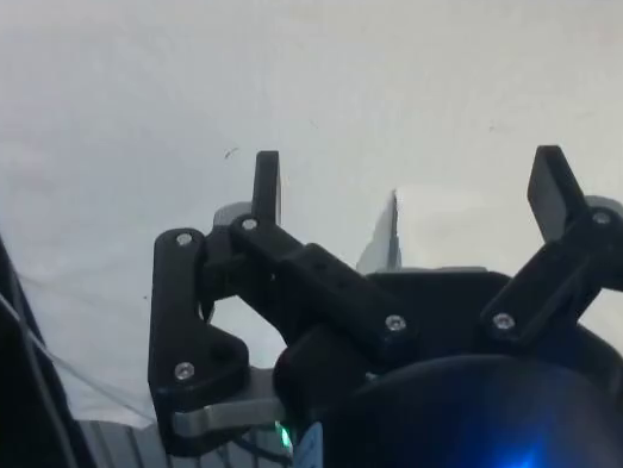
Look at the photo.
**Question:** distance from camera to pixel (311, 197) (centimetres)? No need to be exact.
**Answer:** 68 cm

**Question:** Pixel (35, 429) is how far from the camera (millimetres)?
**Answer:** 1617 mm

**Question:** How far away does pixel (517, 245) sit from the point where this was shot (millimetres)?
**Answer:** 722 mm

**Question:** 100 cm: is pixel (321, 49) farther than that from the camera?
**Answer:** no

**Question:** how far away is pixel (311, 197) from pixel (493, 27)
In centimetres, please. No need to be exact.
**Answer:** 22 cm

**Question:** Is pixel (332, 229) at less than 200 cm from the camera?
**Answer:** yes

